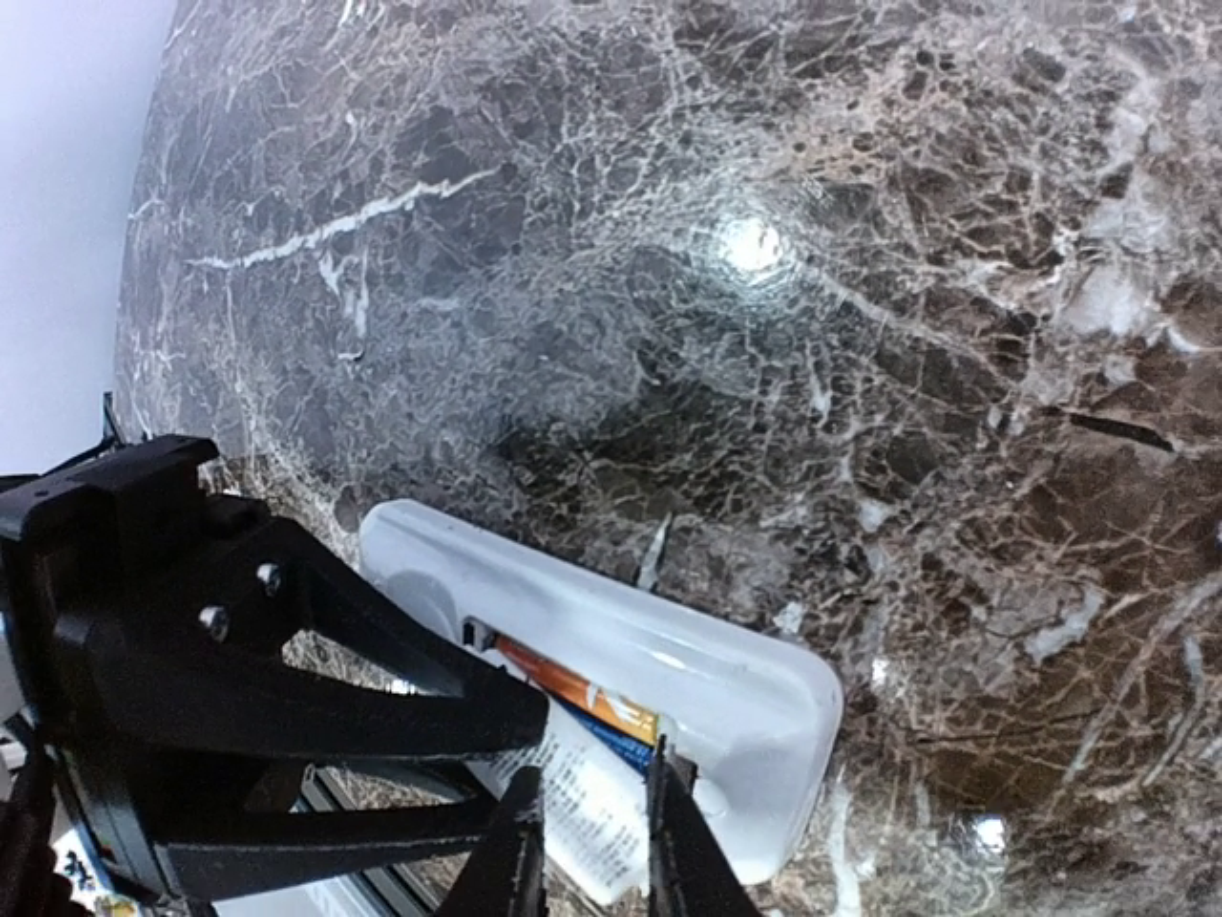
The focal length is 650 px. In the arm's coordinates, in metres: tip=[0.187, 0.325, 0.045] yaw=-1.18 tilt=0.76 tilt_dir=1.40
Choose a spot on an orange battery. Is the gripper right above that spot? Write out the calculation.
Orange battery: at (617, 711)
Going straight down, the gripper lands at: (661, 747)
Offset right in the picture ≈ -0.010 m
Offset up in the picture ≈ 0.004 m
Picture right, in the arm's axes = (cos(yaw), sin(yaw)) = (cos(-1.18), sin(-1.18)) = (0.381, -0.925)
Picture up, in the arm's axes = (-sin(yaw), cos(yaw)) = (0.925, 0.381)
Move = offset right · picture right + offset up · picture up = -0.010 · (0.381, -0.925) + 0.004 · (0.925, 0.381) = (0.000, 0.011) m
Target = tip + move = (0.187, 0.325) + (0.000, 0.011) = (0.187, 0.336) m
Distance to move = √(0.000² + 0.011²) = 0.011 m
Lined up (within 0.02 m)? 0.011 < 0.02, so yes
